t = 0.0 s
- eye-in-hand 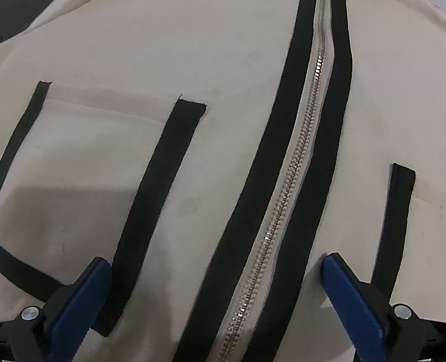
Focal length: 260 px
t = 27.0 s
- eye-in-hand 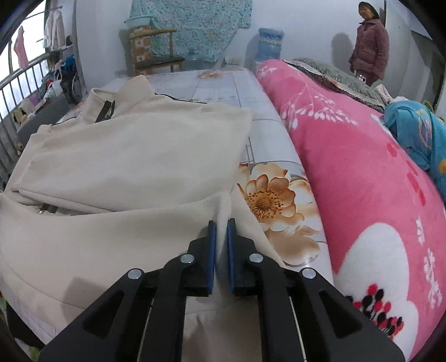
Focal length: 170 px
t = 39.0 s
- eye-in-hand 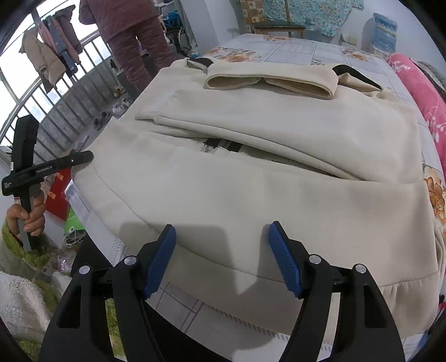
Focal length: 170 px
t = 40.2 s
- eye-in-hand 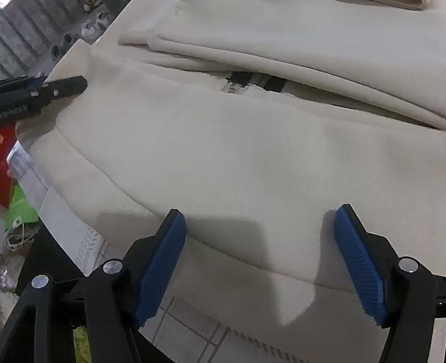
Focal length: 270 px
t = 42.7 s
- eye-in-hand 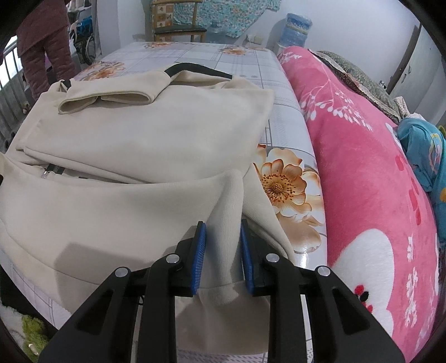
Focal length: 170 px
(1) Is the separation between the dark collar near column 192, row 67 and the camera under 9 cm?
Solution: Nope.
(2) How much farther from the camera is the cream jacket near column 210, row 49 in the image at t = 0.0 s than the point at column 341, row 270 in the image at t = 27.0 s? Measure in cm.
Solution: 4.3 cm.
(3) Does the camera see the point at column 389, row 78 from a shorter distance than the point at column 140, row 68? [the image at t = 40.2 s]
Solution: Yep.
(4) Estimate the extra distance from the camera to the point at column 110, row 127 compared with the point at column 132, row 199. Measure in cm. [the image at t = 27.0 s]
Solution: About 7.7 cm.
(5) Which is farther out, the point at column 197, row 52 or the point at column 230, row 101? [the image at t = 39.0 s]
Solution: The point at column 197, row 52.
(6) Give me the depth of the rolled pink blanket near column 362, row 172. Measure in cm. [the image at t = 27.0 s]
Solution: About 15.7 cm.
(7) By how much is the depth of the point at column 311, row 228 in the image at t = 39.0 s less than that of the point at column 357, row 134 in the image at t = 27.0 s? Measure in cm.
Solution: 11.3 cm.
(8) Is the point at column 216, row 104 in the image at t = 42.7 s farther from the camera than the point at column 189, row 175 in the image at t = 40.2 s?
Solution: Yep.
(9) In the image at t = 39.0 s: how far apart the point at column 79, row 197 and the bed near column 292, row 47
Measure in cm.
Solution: About 60.2 cm.
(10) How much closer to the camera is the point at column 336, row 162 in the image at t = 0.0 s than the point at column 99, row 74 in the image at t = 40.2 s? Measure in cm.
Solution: 9.4 cm.
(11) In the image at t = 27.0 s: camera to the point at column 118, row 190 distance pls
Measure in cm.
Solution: About 13.8 cm.
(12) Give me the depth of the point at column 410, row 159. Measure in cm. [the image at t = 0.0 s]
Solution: About 13.6 cm.
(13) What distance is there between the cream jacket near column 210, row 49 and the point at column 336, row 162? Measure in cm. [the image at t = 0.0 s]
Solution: About 10.6 cm.
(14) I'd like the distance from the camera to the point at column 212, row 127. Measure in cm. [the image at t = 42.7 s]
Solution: About 17.2 cm.
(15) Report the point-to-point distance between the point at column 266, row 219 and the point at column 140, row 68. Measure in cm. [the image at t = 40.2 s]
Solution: About 16.4 cm.
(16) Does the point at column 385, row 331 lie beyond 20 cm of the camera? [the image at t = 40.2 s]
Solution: Nope.
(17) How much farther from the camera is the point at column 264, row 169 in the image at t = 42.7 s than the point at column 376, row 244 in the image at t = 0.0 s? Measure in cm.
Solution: 4.7 cm.
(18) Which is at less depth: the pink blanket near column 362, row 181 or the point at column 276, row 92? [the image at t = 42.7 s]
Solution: The pink blanket near column 362, row 181.
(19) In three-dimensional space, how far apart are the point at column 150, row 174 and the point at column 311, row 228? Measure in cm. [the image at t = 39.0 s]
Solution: About 16.1 cm.
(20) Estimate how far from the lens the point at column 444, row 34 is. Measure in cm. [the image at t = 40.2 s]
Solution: About 11.9 cm.
